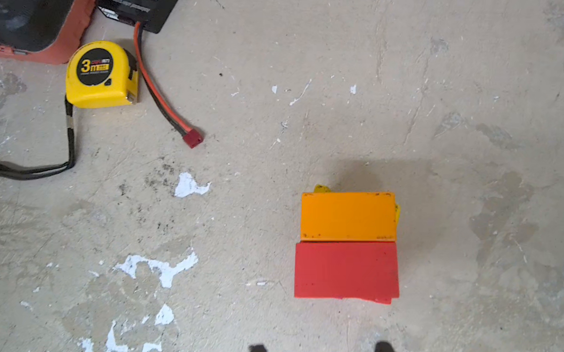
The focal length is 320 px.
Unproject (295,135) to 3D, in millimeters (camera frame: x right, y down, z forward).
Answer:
(13, -33, 276)

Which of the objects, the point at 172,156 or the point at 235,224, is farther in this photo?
the point at 172,156

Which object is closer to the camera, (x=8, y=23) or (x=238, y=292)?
(x=238, y=292)

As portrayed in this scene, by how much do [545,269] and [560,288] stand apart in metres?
0.01

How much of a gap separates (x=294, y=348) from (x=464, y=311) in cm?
12.4

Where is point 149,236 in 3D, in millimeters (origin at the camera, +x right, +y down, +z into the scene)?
(-108, 47, 275)

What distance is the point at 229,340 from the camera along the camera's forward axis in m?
0.24

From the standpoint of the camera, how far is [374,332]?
21.9 centimetres

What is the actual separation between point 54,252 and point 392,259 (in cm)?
27.8

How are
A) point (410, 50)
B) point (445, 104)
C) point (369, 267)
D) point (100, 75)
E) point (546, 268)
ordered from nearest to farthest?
point (369, 267), point (546, 268), point (445, 104), point (410, 50), point (100, 75)

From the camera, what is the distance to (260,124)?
0.29 m

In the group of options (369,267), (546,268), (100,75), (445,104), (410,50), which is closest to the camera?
(369,267)

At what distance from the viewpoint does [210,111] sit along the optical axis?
0.981ft

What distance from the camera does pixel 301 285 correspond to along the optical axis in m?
0.18

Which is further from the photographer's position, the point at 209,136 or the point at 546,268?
the point at 209,136

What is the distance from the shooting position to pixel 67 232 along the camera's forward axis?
0.29 meters

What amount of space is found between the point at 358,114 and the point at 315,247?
0.13 meters

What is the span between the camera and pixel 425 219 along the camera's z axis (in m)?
0.23

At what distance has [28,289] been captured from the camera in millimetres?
283

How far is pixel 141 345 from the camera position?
250 mm

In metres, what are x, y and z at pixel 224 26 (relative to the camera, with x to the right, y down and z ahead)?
(-0.055, -0.138, 0.325)

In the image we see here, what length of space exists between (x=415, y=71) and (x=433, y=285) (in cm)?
17.0

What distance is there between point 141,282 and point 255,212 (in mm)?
104
